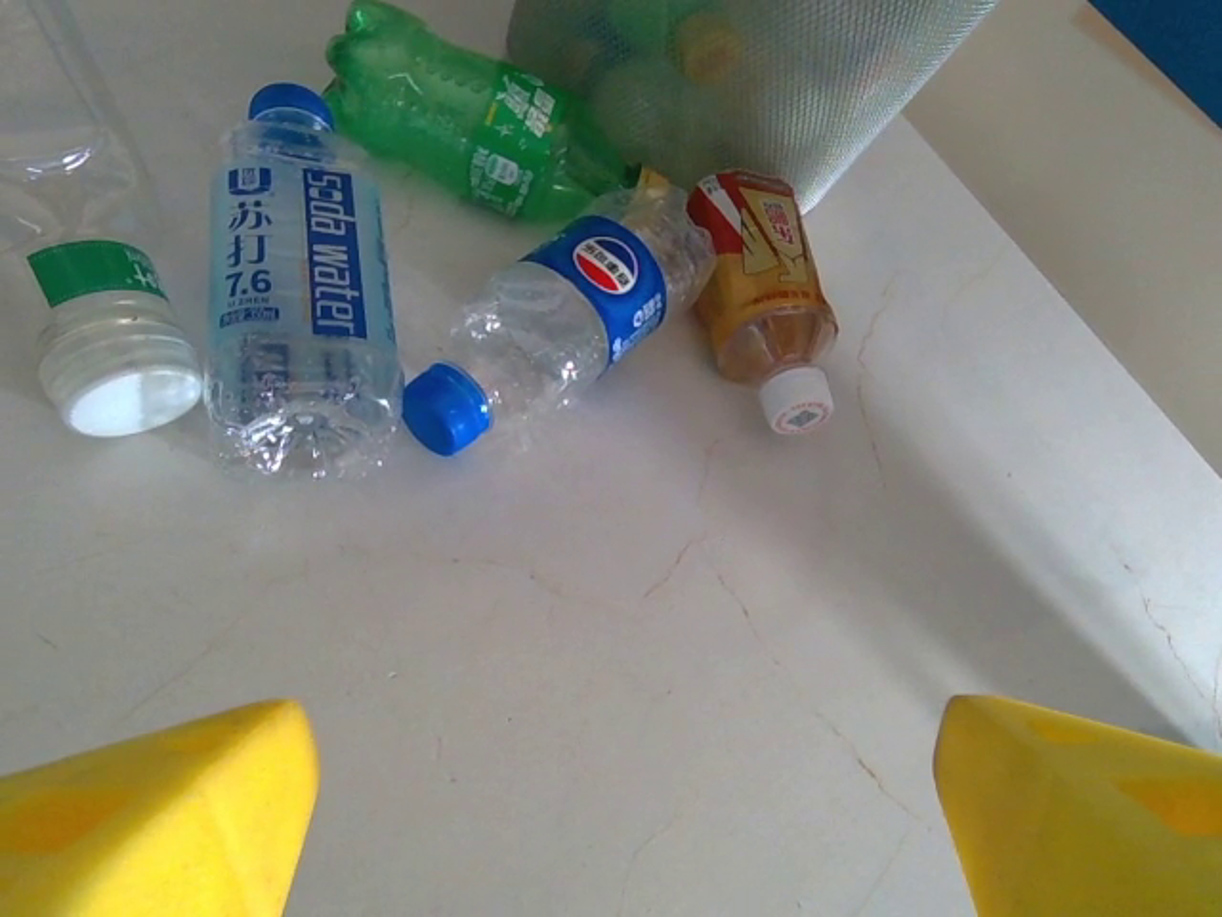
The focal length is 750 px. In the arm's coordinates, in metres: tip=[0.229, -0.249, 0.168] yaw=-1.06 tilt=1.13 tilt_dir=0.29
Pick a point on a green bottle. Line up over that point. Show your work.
Green bottle: at (468, 119)
Spot straight below the gripper: (394, 882)
Error right in the picture ≈ -0.024 m, after correcting for the viewing angle (in raw pixels, the point is right of the landing spot)
Error up in the picture ≈ 0.280 m
Picture right, in the arm's axes = (cos(yaw), sin(yaw)) = (cos(-1.06), sin(-1.06)) = (0.489, -0.872)
Picture up, in the arm's axes = (-sin(yaw), cos(yaw)) = (0.872, 0.489)
Move = error right × picture right + error up × picture up = -0.024 × (0.489, -0.872) + 0.280 × (0.872, 0.489) = (0.232, 0.158) m
New position = tip + move = (0.229, -0.249) + (0.232, 0.158) = (0.461, -0.091) m
Length of the move = √(0.232² + 0.158²) = 0.281 m
Lined up before moving (within 0.02 m)? 0.281 ≥ 0.02, so no
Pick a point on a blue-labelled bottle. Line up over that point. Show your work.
Blue-labelled bottle: at (302, 392)
Spot straight below the gripper: (394, 882)
Error right in the picture ≈ -0.055 m
Error up in the picture ≈ 0.117 m
Picture right, in the arm's axes = (cos(yaw), sin(yaw)) = (cos(-1.06), sin(-1.06)) = (0.489, -0.872)
Picture up, in the arm's axes = (-sin(yaw), cos(yaw)) = (0.872, 0.489)
Move = error right × picture right + error up × picture up = -0.055 × (0.489, -0.872) + 0.117 × (0.872, 0.489) = (0.075, 0.105) m
New position = tip + move = (0.229, -0.249) + (0.075, 0.105) = (0.304, -0.144) m
Length of the move = √(0.075² + 0.105²) = 0.129 m
Lined up before moving (within 0.02 m)? 0.129 ≥ 0.02, so no
